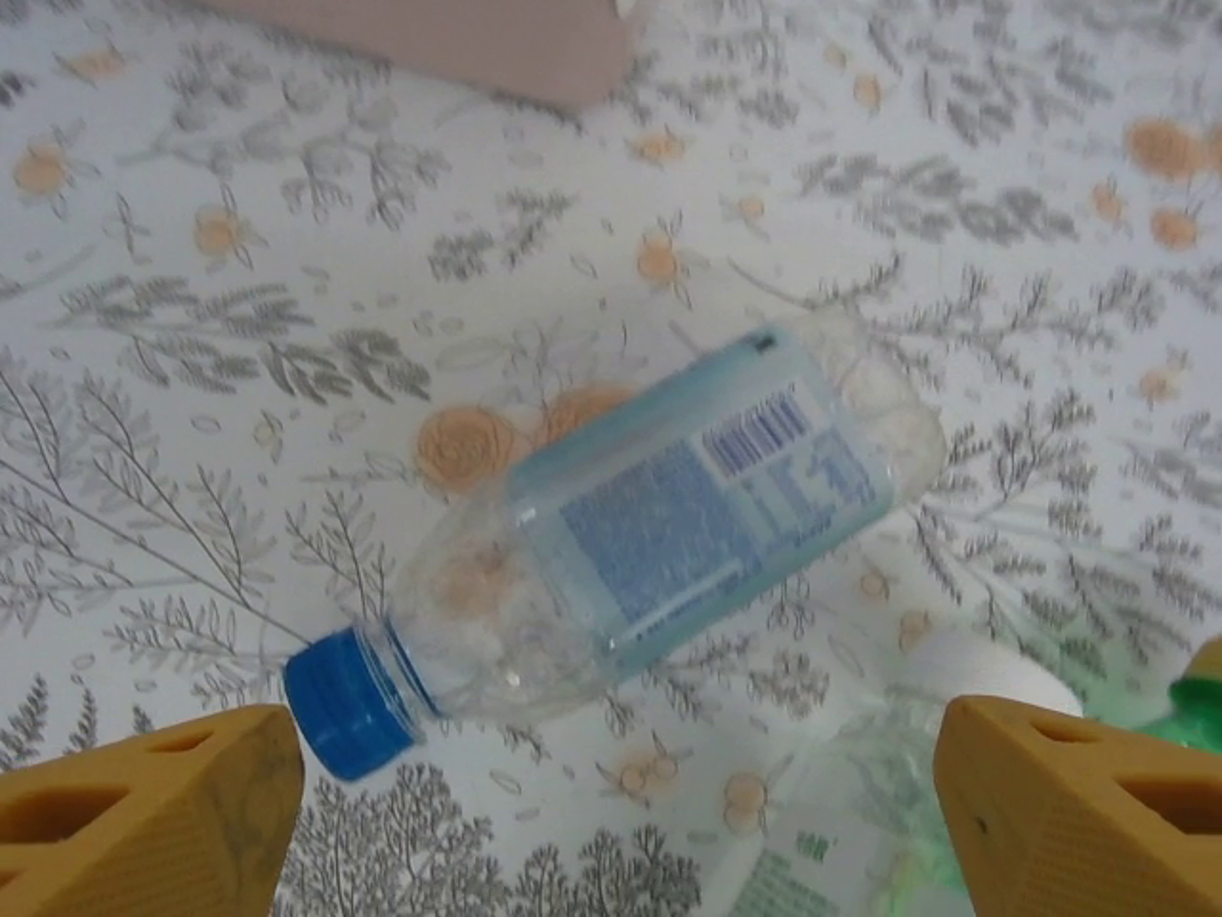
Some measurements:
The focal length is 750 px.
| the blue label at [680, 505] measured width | 5.2 cm. |
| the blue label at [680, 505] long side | 8.0 cm. |
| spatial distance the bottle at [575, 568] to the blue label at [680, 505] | 2.7 cm. |
